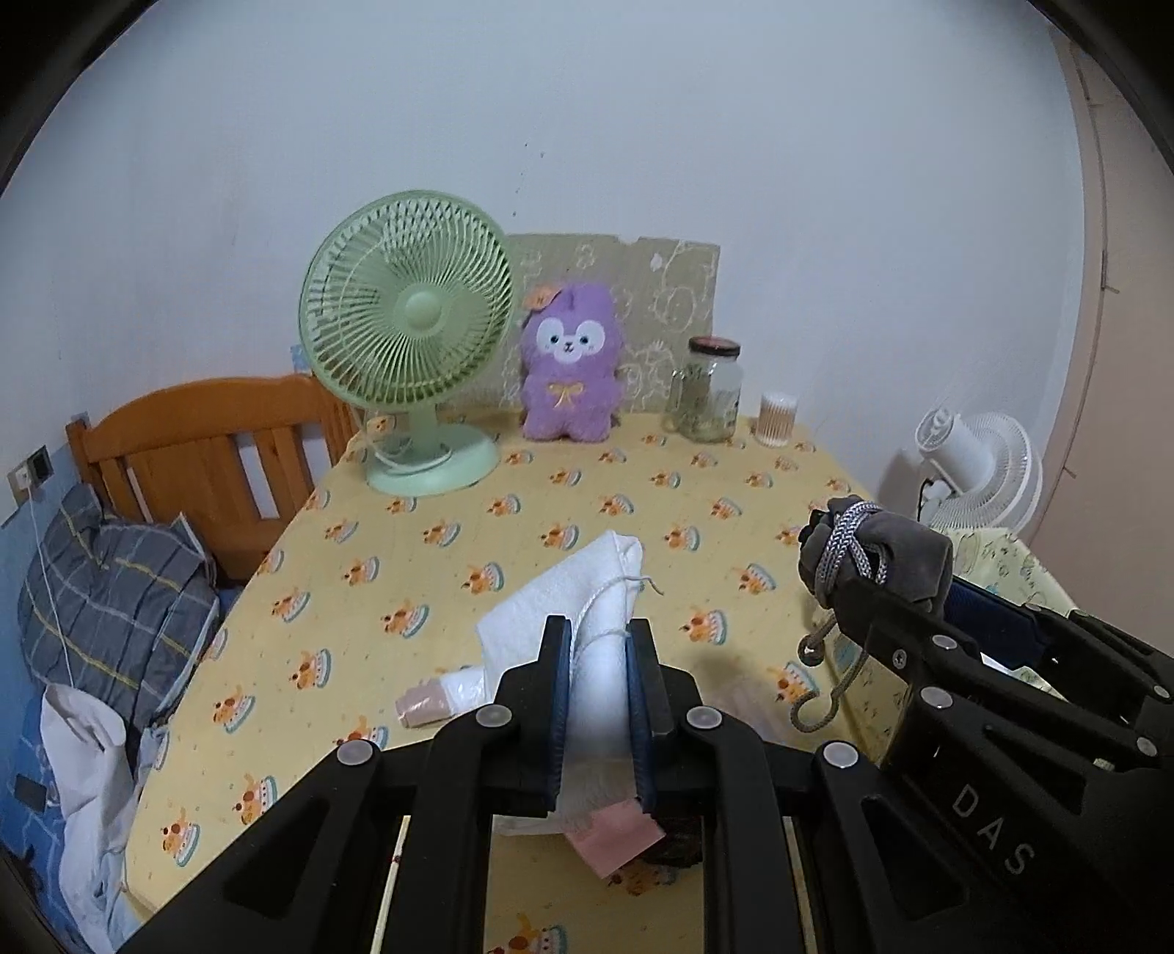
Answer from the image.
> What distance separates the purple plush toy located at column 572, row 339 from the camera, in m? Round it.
around 0.56 metres
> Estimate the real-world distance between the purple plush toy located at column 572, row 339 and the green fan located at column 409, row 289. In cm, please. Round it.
around 27 centimetres
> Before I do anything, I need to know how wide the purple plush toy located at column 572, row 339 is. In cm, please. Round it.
around 13 centimetres
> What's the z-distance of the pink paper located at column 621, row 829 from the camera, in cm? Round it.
around 18 centimetres
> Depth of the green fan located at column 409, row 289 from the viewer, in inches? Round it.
around 13 inches
